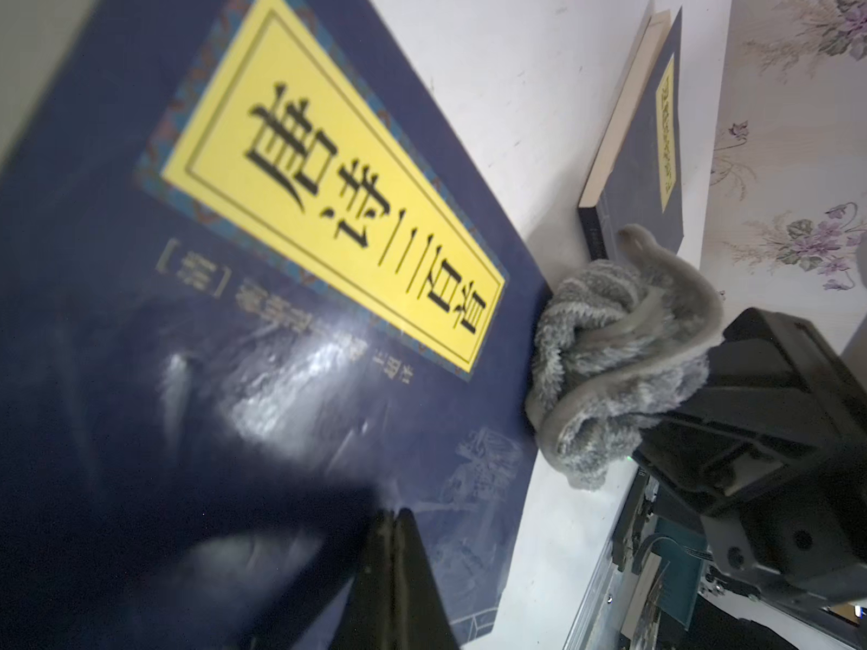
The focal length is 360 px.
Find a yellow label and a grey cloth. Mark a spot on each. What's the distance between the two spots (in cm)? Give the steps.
Yellow label: pixel (288, 156), depth ≈ 6.3 cm
Grey cloth: pixel (631, 328), depth ≈ 13.6 cm
Gap in the image plane ≈ 11.0 cm
Depth gap = 13.6 - 6.3 = 7.3 cm
Straight-line distance = √(gap in the image plane² + depth gap²) = √(11.0² + 7.3²) = 13.2 cm
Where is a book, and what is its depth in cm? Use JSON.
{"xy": [631, 193], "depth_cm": 20.1}
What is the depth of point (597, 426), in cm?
14.6
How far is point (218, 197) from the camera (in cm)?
5.7
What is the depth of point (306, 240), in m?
0.07
